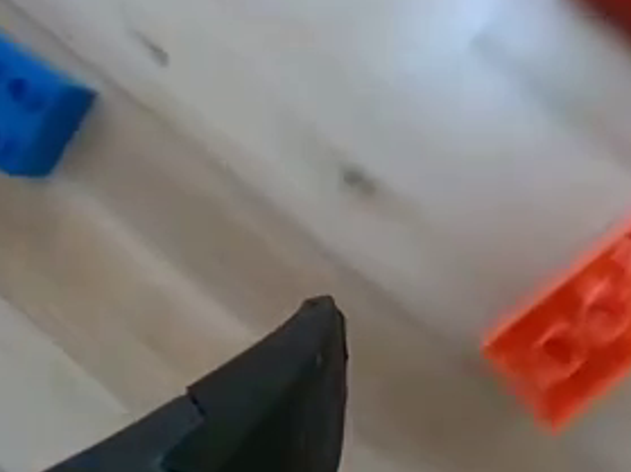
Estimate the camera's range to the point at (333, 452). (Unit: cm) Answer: 9.6 cm
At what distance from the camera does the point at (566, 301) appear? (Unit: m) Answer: 0.191 m
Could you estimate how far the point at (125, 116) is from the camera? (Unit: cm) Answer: 24.0 cm
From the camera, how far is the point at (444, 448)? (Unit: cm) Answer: 22.2 cm
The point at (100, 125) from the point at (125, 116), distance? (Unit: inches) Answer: 0.3 in
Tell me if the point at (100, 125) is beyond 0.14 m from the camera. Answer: yes
